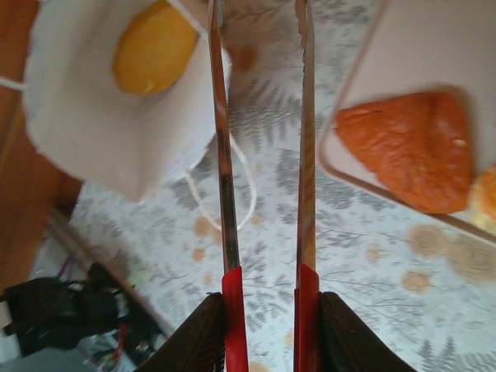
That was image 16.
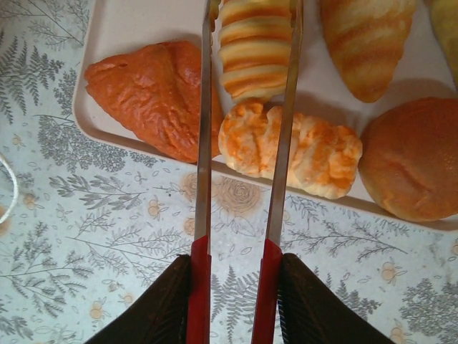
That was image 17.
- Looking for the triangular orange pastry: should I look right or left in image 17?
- Left.
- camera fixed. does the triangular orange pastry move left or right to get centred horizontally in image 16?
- Left.
